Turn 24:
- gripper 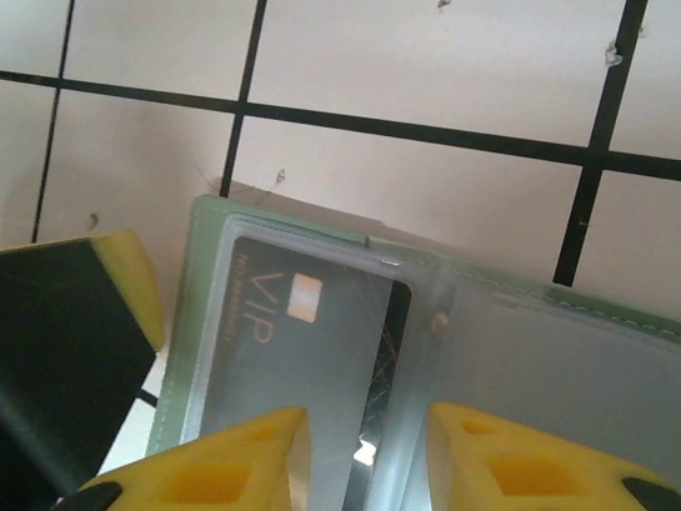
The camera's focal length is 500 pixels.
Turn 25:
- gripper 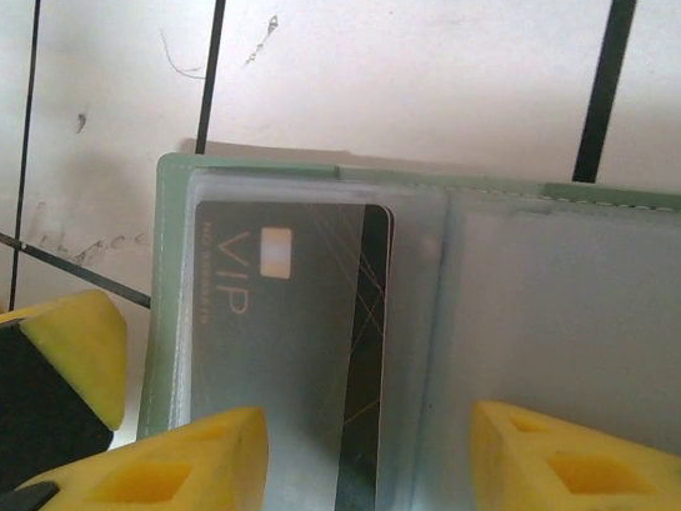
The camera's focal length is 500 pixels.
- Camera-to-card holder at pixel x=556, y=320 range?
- 8.7 cm
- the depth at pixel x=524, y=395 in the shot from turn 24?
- 10.5 cm
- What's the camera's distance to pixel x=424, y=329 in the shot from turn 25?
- 10.1 cm
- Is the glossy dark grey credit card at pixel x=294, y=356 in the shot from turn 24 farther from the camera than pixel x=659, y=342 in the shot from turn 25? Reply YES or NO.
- YES
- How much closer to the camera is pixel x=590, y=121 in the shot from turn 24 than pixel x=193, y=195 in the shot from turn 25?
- 3.3 cm
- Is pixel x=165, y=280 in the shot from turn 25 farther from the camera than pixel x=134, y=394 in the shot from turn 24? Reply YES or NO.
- YES
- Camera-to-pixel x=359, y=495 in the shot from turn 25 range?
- 10.7 cm
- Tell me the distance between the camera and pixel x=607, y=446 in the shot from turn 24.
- 9.7 cm
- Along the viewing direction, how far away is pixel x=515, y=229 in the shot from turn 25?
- 9.1 cm
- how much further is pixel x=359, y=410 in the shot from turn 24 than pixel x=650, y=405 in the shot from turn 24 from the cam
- 3.1 cm
